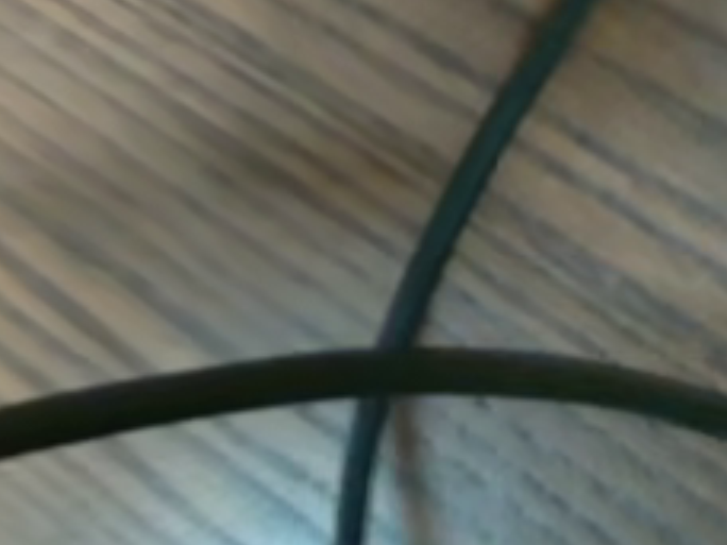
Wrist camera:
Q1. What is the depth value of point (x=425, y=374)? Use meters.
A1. 0.134 meters

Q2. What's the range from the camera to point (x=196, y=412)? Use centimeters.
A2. 14.4 centimeters

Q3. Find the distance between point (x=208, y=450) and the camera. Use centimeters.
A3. 14.5 centimeters

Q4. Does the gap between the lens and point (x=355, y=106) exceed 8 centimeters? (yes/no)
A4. Yes

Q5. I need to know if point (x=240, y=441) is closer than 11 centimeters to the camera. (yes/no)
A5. No

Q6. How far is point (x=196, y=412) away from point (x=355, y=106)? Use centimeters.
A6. 4.8 centimeters

